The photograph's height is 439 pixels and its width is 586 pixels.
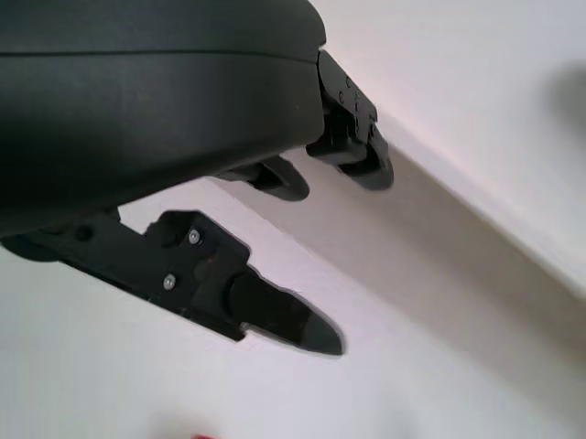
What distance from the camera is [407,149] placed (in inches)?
21.39
